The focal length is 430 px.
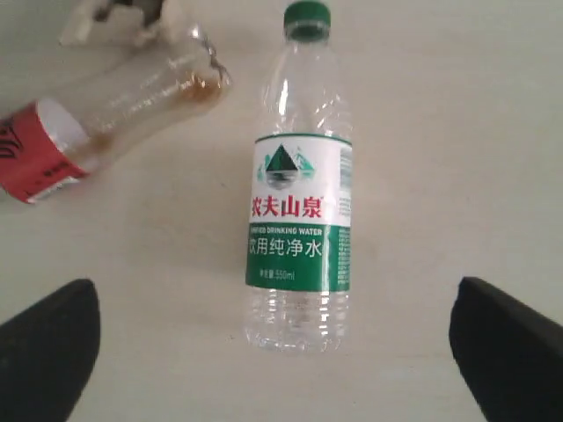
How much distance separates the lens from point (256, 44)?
13.60 inches

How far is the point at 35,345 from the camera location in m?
0.09

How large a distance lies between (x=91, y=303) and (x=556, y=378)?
0.10 m

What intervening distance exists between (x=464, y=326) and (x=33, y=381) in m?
0.10

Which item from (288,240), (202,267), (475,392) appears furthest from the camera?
(202,267)

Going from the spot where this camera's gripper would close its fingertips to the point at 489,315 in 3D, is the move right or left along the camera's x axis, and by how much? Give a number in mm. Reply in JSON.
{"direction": "right", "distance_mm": 50}

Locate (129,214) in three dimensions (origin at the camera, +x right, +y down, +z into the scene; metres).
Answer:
(-0.113, 0.016, 0.328)

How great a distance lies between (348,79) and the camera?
0.33 meters

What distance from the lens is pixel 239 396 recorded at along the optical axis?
0.968 feet

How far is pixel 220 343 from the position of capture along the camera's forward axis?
0.992ft

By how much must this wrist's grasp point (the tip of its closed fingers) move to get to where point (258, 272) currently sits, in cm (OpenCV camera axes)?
(-1.2, 1.4, 13.3)

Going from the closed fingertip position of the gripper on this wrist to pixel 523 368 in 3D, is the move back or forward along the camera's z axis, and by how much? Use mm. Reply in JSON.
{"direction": "back", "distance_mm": 29}

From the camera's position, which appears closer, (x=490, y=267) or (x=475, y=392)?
(x=475, y=392)

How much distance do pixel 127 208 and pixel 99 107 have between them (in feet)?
0.28

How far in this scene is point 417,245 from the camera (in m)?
0.30

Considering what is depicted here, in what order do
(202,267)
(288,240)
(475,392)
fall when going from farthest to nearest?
(202,267)
(288,240)
(475,392)

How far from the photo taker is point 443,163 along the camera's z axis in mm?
308

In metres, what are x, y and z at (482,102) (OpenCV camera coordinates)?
(0.145, -0.066, 0.314)

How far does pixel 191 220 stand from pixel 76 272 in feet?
0.31

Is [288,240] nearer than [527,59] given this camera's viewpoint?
Yes

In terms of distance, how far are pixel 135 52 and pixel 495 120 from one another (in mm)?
282

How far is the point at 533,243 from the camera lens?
0.952ft

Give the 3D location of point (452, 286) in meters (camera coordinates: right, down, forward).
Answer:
(0.115, 0.062, 0.291)

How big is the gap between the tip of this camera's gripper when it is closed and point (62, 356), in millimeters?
53

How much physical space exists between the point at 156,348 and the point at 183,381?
0.03 meters

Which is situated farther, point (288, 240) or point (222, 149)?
point (222, 149)

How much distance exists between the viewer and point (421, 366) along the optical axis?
11.20 inches
